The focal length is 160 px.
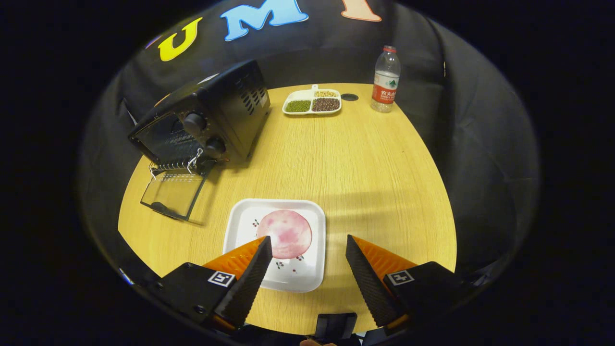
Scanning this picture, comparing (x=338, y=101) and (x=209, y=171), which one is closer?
(x=209, y=171)

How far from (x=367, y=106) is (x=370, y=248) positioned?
41.5cm

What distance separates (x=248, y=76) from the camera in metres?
0.239

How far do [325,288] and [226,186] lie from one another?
268 millimetres

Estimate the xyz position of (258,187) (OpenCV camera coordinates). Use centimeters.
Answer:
(-9.5, 1.6, 27.1)

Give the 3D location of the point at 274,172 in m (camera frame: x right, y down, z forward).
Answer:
(-0.069, -0.014, 0.285)

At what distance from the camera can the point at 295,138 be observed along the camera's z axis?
33.1cm

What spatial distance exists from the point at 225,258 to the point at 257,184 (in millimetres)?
197

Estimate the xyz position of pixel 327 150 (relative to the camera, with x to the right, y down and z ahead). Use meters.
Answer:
(0.031, -0.064, 0.300)

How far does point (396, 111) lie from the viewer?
36.0 cm

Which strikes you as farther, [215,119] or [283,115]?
[283,115]

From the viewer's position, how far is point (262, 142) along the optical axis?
0.339 m

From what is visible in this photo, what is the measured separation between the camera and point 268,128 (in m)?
0.369

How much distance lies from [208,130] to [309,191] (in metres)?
0.198

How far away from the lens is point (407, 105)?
527 millimetres

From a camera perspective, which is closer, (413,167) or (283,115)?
(413,167)

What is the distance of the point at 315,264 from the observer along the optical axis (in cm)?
18.6

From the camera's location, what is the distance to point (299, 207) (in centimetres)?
23.3

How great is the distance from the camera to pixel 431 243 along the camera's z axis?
17.2cm

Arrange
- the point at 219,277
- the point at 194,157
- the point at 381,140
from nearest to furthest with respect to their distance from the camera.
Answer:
the point at 219,277 < the point at 194,157 < the point at 381,140

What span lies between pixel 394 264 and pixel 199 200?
34.8cm

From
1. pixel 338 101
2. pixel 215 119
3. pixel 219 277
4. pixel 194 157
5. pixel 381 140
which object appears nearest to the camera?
pixel 219 277

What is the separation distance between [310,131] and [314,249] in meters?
0.271
